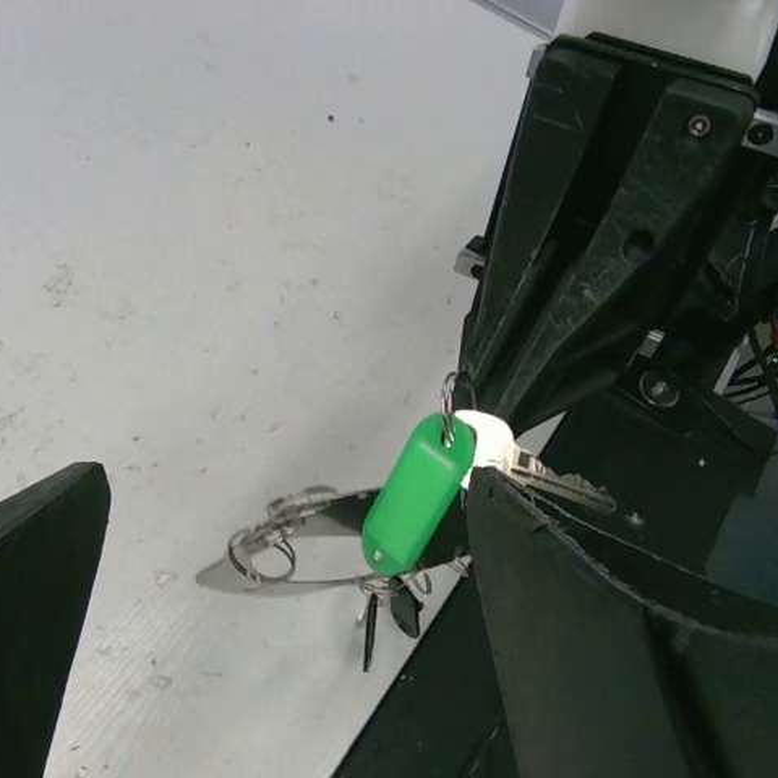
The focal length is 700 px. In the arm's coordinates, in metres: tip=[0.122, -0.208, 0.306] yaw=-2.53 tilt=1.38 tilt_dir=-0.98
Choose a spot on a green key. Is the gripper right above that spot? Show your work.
Green key: at (420, 490)
Where the gripper would land: (245, 663)
Offset right in the picture ~ 0.039 m
Offset up in the picture ~ 0.013 m
Picture right, in the arm's axes = (cos(yaw), sin(yaw)) = (cos(-2.53), sin(-2.53)) = (-0.819, -0.574)
Picture up, in the arm's axes = (-sin(yaw), cos(yaw)) = (0.574, -0.819)
Move = offset right * picture right + offset up * picture up = 0.039 * (-0.819, -0.574) + 0.013 * (0.574, -0.819) = (-0.024, -0.033) m
Target = tip + move = (0.122, -0.208) + (-0.024, -0.033) = (0.098, -0.241) m
Length of the move = sqrt((-0.024)**2 + (-0.033)**2) = 0.041 m
Lined up (within 0.02 m)? 0.041 >= 0.02, so no
